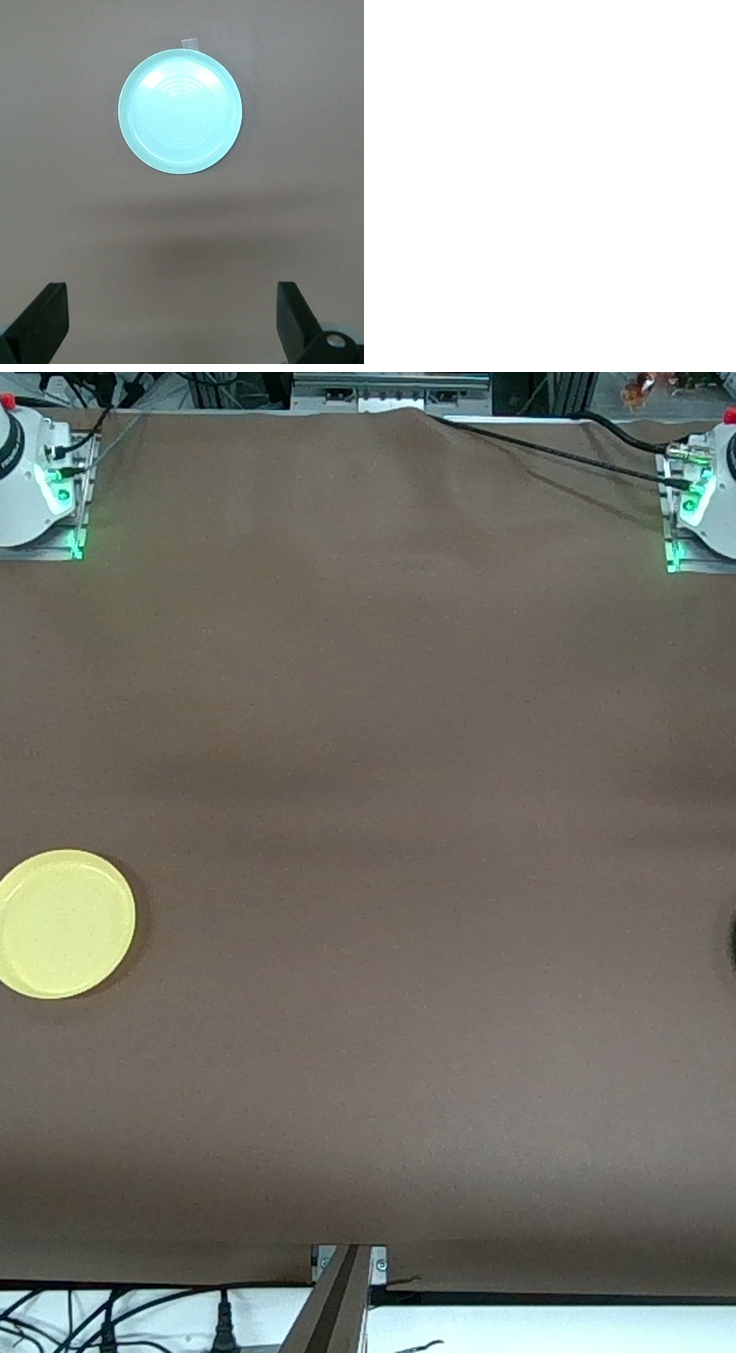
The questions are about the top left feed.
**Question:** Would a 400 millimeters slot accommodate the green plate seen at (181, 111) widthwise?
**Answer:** yes

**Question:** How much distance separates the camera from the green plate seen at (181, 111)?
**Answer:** 535 millimeters, roughly.

